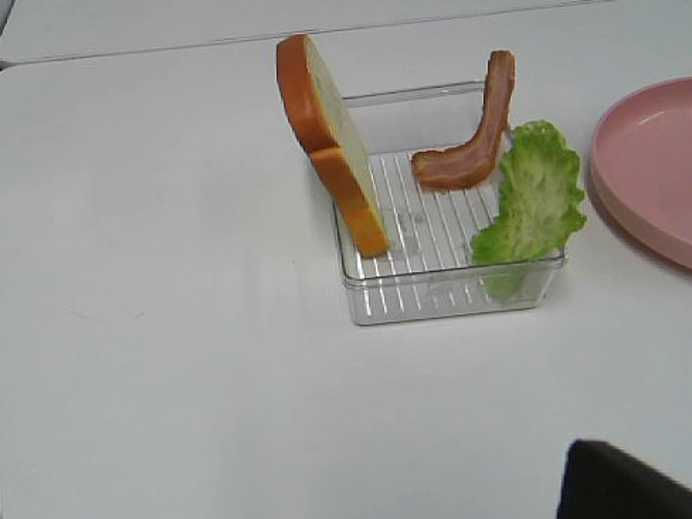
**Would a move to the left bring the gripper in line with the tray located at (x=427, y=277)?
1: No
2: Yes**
1: No

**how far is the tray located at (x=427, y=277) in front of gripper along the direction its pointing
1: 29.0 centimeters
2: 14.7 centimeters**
1: 29.0 centimeters

